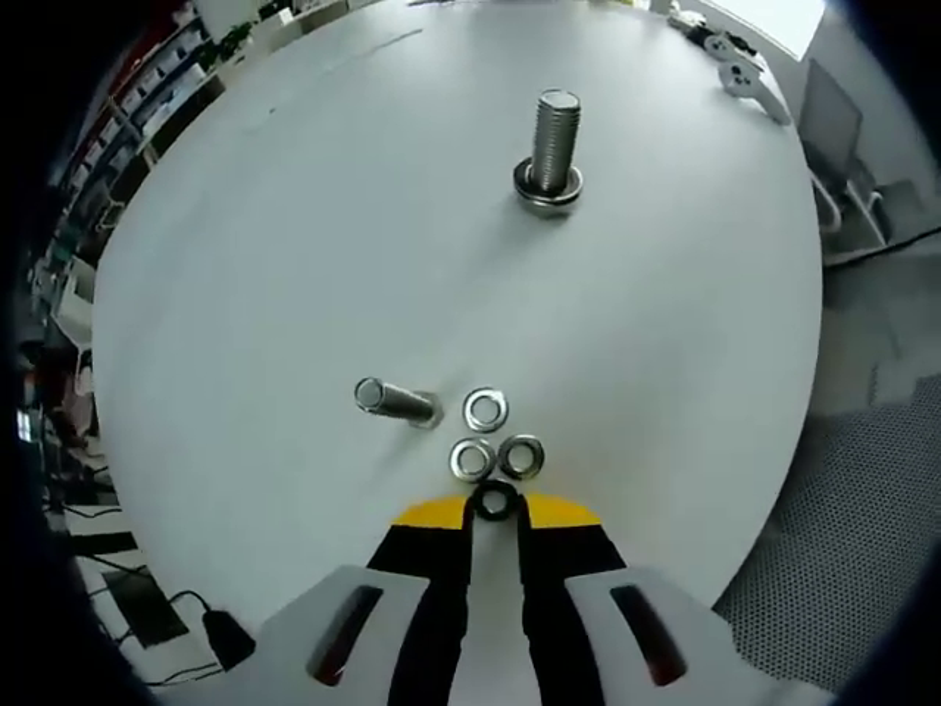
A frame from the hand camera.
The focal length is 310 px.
[request] Could you tell me the width of the small steel washer at 521,440?
[reply] Maybe 1.9 centimeters.
[request] Can you tell how far the silver washer at 478,425 is from the camera?
[reply] Roughly 12.7 centimeters.
[request] Tell me the width of the silver washer at 478,425 in the real world.
[reply] I'd put it at 1.8 centimeters.
[request] From where this photo was taken, how far away is the small steel washer at 521,440?
[reply] I'd say 12.5 centimeters.
